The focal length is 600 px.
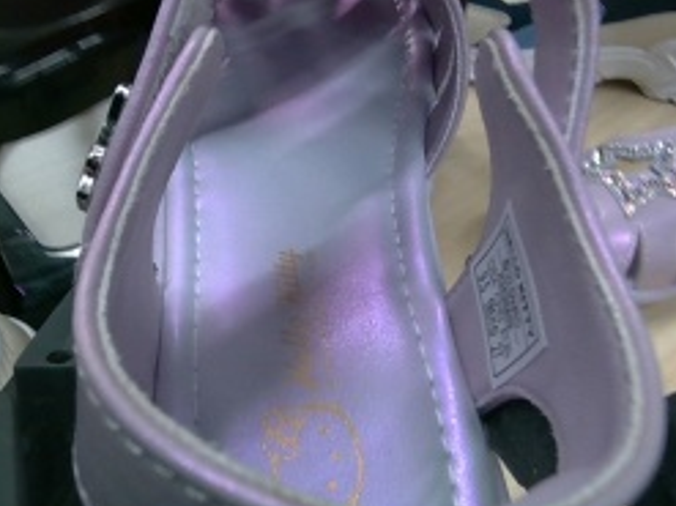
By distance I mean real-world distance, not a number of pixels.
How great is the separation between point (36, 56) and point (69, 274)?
99mm

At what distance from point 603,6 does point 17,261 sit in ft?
1.14

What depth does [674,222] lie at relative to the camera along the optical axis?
9.12 inches

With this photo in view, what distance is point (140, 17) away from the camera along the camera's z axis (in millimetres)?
170

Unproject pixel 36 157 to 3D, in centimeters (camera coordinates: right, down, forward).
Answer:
(-16.6, -5.3, 30.8)

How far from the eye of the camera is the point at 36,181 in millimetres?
292

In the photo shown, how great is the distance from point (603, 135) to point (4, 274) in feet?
1.07

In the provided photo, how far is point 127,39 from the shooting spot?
0.17m

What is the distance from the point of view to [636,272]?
0.23m

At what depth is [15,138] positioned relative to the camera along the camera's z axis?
0.16 m

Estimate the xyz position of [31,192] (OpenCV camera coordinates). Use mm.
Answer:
(-156, -31, 284)

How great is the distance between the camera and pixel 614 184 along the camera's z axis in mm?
239

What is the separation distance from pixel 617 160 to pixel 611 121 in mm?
147

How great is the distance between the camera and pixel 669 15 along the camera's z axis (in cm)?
36.4

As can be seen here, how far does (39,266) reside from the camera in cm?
22.8

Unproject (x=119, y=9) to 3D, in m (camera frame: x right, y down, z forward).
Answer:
(-0.064, -0.071, 0.166)
